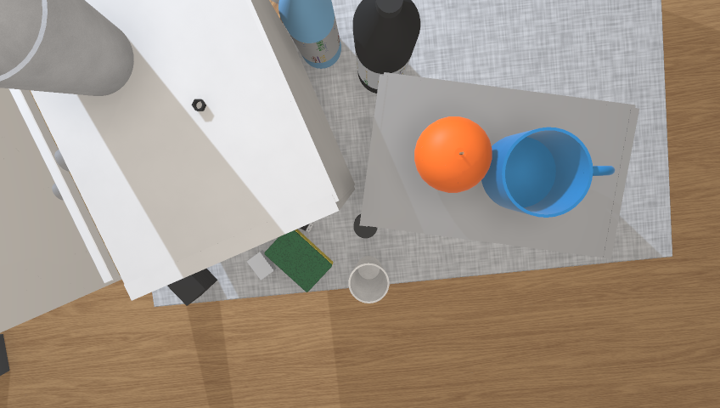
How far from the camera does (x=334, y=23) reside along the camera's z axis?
1.972 feet

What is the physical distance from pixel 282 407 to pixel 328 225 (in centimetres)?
109.4

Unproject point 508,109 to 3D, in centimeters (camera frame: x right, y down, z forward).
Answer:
(17.0, -10.9, 46.1)

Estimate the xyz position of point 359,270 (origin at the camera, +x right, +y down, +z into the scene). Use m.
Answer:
(-0.001, 0.129, 0.778)

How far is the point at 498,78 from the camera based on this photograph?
746 millimetres

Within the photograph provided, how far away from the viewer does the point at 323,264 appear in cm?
75.2

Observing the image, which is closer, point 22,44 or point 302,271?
point 22,44

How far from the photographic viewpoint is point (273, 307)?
151.2 centimetres

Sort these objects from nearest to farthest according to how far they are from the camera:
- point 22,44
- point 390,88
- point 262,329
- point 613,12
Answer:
point 22,44, point 390,88, point 613,12, point 262,329

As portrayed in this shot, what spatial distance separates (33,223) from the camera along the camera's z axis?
87.2 cm

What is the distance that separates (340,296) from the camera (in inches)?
59.16

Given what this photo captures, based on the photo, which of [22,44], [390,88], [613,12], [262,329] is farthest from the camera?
[262,329]

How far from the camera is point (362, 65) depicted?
604 mm

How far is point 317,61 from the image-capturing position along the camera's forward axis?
702 mm

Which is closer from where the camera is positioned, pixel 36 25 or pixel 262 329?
pixel 36 25

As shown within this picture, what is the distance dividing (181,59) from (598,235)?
1.573 feet

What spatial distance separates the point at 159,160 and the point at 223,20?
0.436 ft

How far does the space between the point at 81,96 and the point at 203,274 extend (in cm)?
47.2

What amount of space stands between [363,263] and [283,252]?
166 mm

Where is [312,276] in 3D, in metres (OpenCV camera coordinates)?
(-0.089, 0.137, 0.754)

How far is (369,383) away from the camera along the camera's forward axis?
1.528 metres

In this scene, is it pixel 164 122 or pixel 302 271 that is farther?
pixel 302 271

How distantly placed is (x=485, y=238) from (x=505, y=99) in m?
0.163
